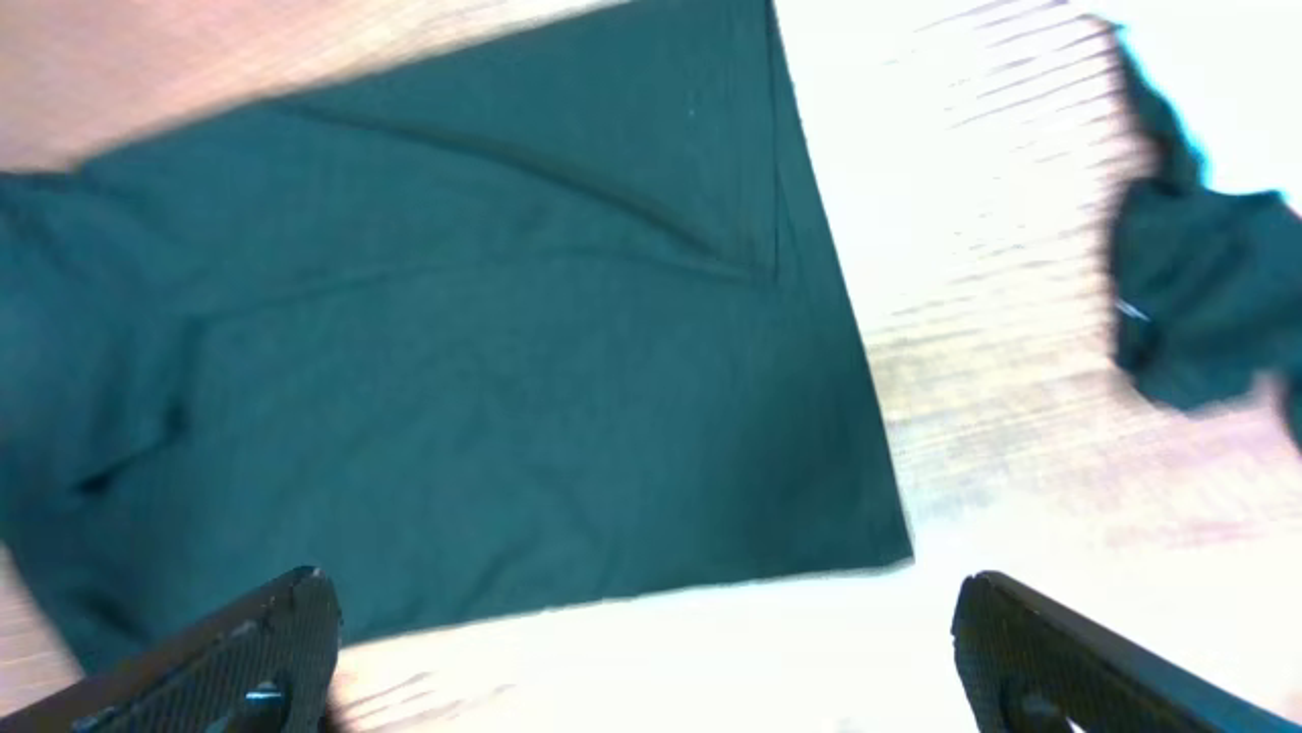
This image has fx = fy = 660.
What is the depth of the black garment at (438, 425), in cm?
40.5
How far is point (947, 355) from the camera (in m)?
0.34
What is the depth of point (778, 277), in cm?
35.7
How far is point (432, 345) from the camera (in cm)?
40.3
